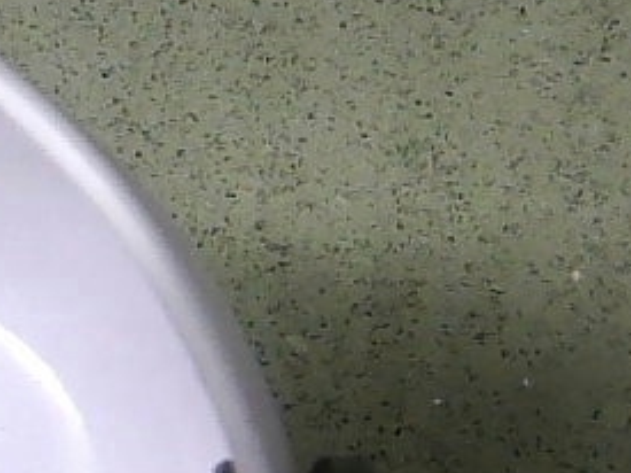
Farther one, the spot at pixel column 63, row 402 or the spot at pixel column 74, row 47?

The spot at pixel column 74, row 47

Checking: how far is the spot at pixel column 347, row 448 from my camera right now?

32.5 centimetres

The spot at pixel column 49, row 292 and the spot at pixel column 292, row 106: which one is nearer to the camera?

The spot at pixel column 49, row 292

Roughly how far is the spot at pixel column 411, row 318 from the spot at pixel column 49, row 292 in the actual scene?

20.2 centimetres

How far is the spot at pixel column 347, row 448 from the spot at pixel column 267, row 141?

10.2 centimetres

